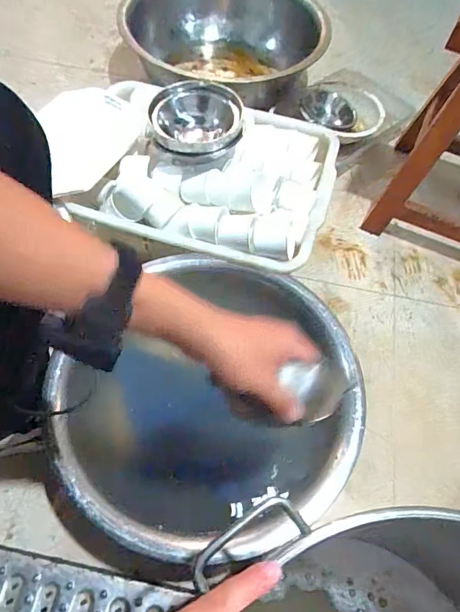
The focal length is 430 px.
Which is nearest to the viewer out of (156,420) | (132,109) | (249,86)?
(156,420)

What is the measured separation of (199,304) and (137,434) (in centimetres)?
35.9

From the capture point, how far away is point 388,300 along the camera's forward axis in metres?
0.925

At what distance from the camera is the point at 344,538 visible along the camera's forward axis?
57.4cm

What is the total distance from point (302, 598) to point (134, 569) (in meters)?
0.262

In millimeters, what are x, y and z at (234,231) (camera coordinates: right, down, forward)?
(8, -131, 758)

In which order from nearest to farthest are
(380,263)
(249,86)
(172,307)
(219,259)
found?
(172,307)
(219,259)
(380,263)
(249,86)

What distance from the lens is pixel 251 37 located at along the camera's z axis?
4.251ft

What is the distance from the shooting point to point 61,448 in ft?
1.940

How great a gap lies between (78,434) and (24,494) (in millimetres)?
180

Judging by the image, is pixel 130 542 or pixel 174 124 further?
pixel 174 124

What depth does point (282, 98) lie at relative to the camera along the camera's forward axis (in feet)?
3.790

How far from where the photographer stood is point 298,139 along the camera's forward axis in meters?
0.912

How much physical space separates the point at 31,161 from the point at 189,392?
1.212 feet

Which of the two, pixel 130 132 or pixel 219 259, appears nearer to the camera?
pixel 219 259

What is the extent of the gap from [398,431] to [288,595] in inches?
14.57

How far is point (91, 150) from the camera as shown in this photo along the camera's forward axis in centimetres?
94.9

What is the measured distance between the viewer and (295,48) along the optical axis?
4.240 feet

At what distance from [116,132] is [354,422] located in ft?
2.419

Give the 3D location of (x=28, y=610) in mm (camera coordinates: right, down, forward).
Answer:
(-293, 445, 629)

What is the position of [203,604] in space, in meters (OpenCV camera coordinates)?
(-0.018, 0.200, 0.290)

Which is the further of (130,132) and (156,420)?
(130,132)

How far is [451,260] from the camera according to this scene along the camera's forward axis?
39.36 inches
